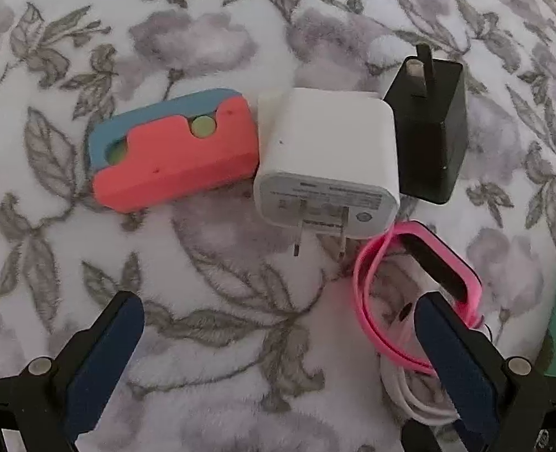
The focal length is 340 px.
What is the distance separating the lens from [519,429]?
0.159 feet

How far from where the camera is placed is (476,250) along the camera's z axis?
0.159 metres

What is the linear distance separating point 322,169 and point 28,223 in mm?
139

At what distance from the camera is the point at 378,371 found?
0.145 metres

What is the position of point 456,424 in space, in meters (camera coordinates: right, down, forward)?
(0.096, 0.109, 0.143)

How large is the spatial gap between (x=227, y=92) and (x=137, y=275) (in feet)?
0.287

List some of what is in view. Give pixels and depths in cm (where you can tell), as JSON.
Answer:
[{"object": "black plug adapter", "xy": [430, 134], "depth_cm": 11.2}, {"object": "white plug adapter", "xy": [327, 162], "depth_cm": 9.2}, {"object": "pink watch", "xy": [415, 290]}]

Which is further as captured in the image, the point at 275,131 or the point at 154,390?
the point at 154,390

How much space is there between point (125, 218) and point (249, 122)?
0.068m

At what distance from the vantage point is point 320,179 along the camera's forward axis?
90mm

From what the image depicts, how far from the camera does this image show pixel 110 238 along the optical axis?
0.138m

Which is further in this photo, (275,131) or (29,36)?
(29,36)

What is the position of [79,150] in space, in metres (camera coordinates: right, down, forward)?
(-0.095, -0.035, 0.140)

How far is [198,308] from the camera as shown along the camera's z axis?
13.9 cm

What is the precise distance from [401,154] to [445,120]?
26mm

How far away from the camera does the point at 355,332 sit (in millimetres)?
146

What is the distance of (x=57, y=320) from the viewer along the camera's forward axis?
0.423 feet

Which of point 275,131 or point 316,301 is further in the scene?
point 316,301
